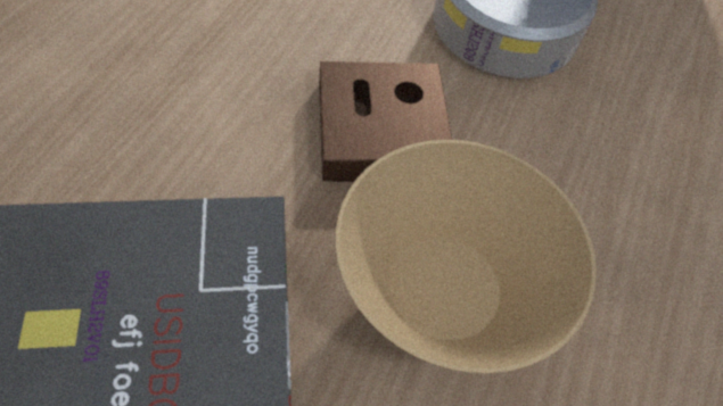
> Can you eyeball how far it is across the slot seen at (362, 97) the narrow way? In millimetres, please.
8
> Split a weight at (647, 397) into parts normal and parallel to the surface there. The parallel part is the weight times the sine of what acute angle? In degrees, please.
0
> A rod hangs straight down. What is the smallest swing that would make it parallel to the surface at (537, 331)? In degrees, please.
31
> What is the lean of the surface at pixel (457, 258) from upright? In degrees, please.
90
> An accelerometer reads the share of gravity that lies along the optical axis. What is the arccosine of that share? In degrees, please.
33
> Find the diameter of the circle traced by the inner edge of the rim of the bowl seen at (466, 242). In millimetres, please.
92
